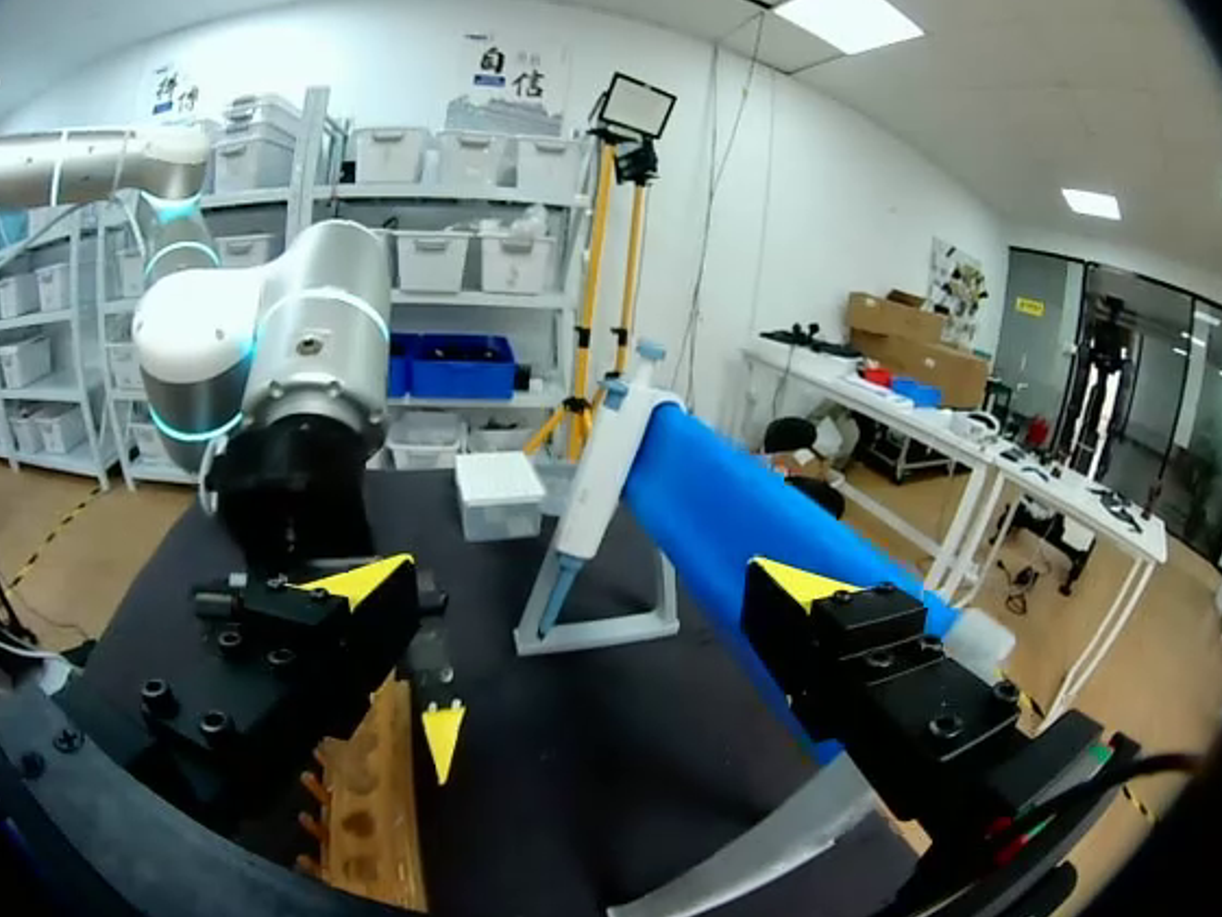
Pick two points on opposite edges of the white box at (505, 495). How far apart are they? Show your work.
True span ≈ 10.3 cm
Edges: (460, 500), (542, 492)
Span in pixels = √((542 − 460)² + (500 − 492)²) = 82 px
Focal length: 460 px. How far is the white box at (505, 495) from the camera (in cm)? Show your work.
Distance = focal length × true span ÷ span in pixels = 460 × 10.3 ÷ 82 = 57.8 cm
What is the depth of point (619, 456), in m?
0.276
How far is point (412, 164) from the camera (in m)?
1.512
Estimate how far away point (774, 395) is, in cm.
284.0
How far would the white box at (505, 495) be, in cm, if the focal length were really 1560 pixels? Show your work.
Distance = focal length × true span ÷ span in pixels = 1560 × 10.3 ÷ 82 = 196.0 cm
